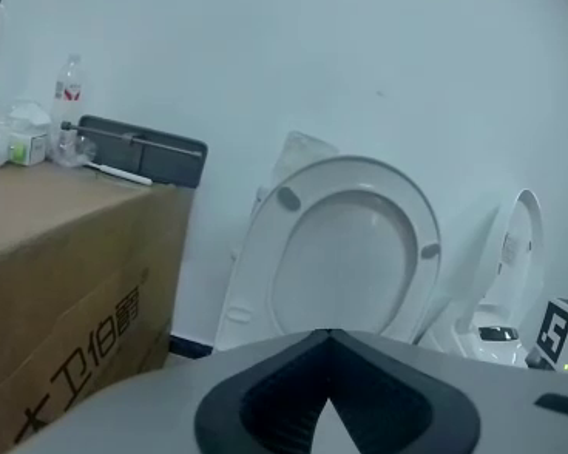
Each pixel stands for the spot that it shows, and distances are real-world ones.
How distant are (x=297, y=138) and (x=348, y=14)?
48.4 cm

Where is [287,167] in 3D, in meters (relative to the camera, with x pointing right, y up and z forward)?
(0.005, 0.095, 0.367)

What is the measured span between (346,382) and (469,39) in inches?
38.60

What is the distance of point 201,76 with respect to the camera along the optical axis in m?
0.541

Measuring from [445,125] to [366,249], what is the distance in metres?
0.529

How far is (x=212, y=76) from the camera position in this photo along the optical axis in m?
0.542

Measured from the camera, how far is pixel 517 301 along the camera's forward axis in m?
0.642

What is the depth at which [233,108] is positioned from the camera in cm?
56.7

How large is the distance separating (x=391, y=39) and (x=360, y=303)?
0.707 meters

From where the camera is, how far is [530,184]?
24.10 inches

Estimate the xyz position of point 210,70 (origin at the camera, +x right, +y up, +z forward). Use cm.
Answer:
(-20.4, 40.3, 53.7)

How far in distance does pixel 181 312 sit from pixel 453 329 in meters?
0.880

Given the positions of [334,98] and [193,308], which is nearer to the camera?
[334,98]

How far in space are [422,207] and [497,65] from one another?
74.3 cm

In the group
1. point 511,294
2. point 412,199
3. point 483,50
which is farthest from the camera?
point 511,294

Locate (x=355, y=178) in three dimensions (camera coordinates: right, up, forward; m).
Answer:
(0.109, 0.075, 0.341)

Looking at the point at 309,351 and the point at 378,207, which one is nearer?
the point at 309,351

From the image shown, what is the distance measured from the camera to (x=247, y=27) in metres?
0.505

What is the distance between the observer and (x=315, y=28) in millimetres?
506

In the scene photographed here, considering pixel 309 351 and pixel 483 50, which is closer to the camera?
pixel 309 351

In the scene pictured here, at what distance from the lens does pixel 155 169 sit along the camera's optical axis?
47.8 centimetres

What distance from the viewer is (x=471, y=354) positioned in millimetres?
503

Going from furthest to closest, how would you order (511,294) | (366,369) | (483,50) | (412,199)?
(511,294) > (483,50) > (412,199) > (366,369)
